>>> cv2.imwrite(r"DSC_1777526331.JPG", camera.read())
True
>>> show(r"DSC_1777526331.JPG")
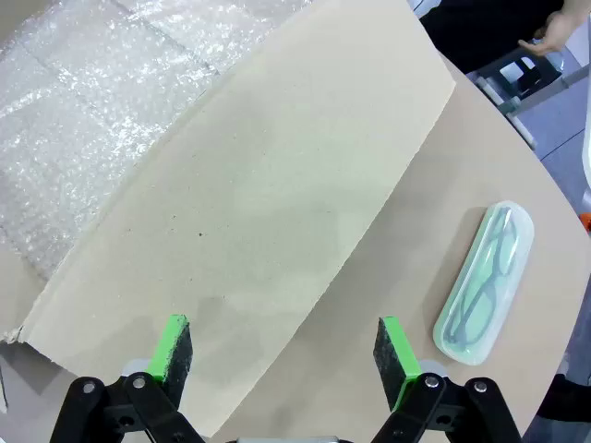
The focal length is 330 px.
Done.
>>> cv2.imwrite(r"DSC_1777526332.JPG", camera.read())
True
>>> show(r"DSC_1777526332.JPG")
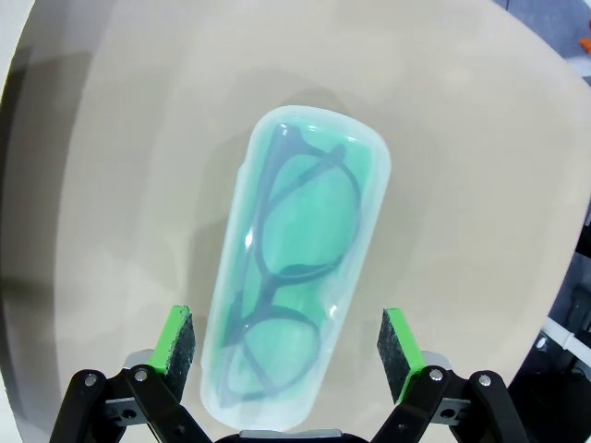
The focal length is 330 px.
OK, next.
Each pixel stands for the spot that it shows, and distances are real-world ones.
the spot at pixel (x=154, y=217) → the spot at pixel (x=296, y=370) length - 0.110m.
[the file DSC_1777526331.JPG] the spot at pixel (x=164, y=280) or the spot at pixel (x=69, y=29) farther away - The spot at pixel (x=69, y=29).
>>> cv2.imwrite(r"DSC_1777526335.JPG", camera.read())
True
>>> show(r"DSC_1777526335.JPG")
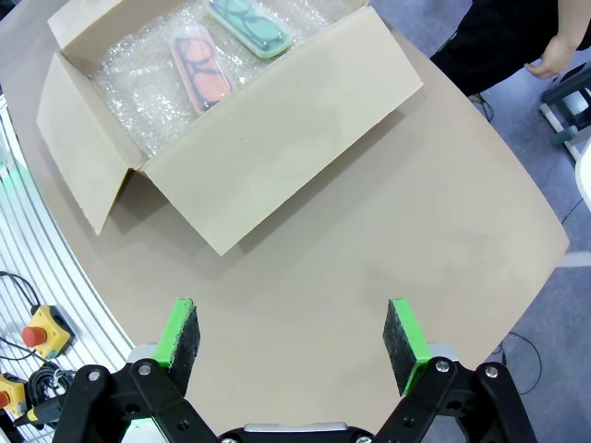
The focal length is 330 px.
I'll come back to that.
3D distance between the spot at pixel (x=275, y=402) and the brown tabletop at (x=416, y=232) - 0.290m.
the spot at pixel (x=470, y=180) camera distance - 0.430m.
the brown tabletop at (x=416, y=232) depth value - 0.420m.
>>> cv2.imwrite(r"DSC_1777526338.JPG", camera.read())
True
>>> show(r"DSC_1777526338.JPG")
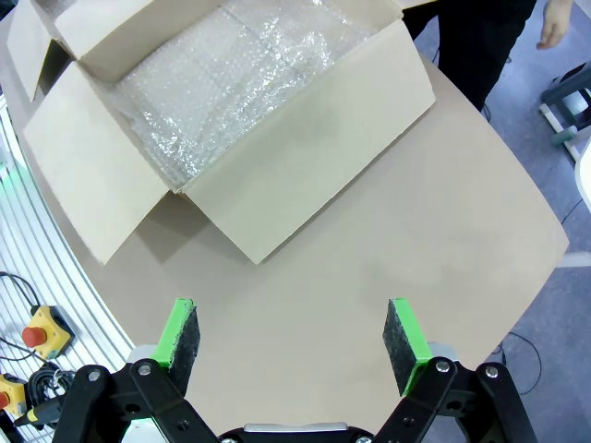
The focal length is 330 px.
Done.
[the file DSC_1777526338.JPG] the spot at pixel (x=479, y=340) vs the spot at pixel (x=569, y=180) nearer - The spot at pixel (x=479, y=340).
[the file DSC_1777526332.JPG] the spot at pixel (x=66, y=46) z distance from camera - 0.127m.
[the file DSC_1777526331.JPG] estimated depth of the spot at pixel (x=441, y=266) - 0.274m.
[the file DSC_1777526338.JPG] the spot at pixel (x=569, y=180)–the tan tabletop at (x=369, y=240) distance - 1.609m.
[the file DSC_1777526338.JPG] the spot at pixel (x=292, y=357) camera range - 0.402m.
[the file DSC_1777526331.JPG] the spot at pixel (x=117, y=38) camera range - 0.228m.
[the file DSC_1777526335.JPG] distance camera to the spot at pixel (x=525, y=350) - 1.197m.
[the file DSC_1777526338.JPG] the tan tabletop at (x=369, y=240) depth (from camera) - 0.419m.
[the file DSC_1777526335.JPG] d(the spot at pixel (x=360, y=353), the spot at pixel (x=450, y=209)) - 0.227m.
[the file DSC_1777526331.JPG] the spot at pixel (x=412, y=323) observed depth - 0.264m.
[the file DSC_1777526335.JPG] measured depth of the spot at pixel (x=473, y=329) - 0.407m.
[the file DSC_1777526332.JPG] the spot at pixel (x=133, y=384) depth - 0.083m.
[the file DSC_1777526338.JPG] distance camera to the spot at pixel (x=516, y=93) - 1.350m.
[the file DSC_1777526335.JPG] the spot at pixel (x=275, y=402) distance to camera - 0.394m.
